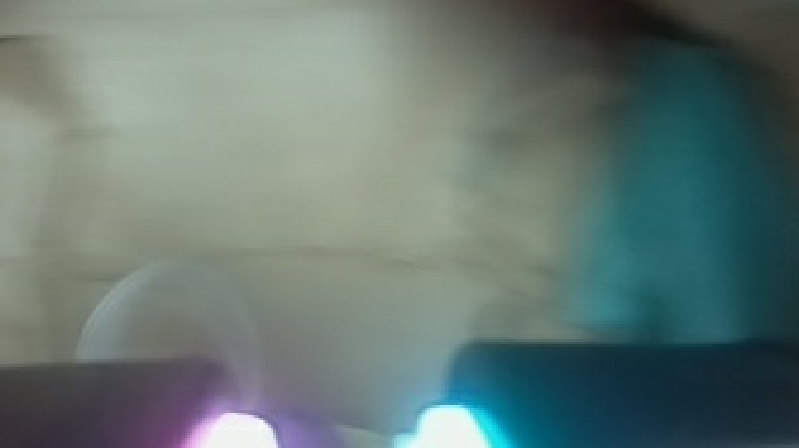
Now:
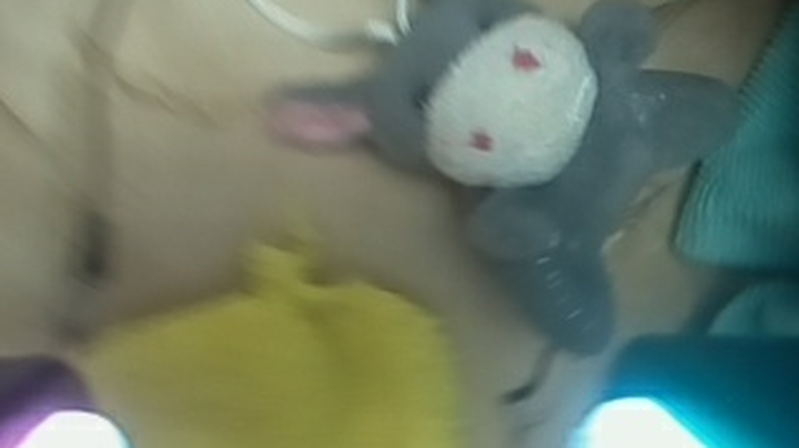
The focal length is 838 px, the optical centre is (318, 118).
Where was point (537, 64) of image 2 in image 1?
moved
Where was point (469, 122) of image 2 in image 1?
moved
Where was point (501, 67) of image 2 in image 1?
moved
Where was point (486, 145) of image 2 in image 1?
moved
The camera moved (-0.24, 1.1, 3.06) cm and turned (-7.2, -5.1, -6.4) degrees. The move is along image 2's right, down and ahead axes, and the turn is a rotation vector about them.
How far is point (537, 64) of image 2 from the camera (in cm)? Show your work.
In image 1: it moved, so can't triangulate
Estimated depth ≈ 16.5 cm
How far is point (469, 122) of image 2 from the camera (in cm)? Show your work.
In image 1: it moved, so can't triangulate
Estimated depth ≈ 16.5 cm
